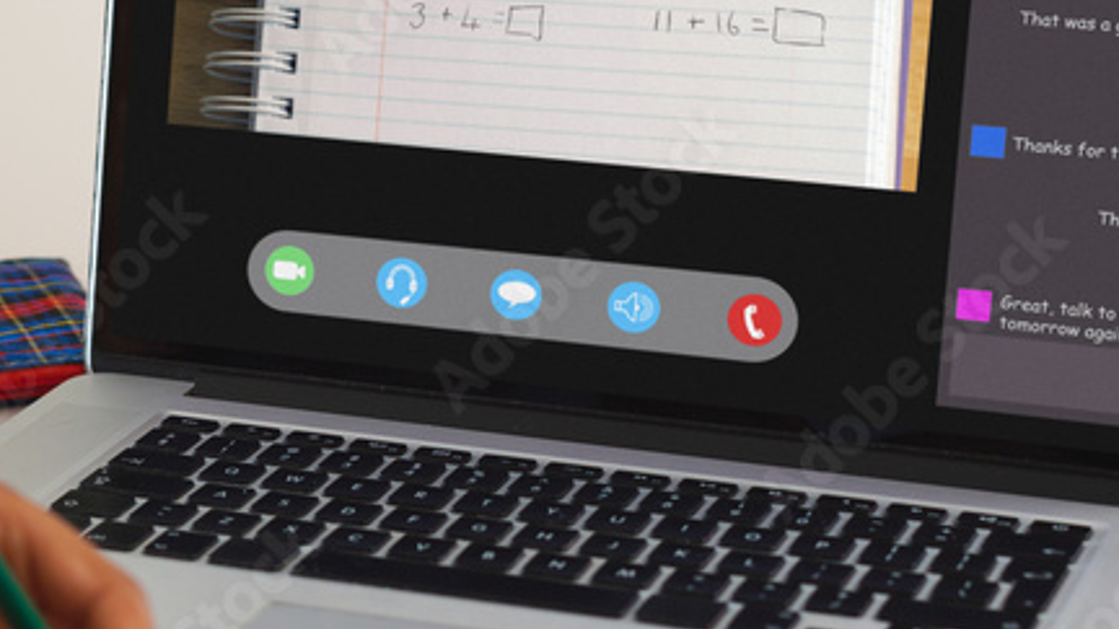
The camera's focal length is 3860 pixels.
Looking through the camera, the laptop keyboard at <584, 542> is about 1010 mm away.
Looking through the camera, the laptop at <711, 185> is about 1078 mm away.
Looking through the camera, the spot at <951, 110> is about 1052 mm away.
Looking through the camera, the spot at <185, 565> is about 1000 mm away.
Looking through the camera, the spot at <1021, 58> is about 1043 mm away.
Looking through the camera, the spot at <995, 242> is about 1047 mm away.
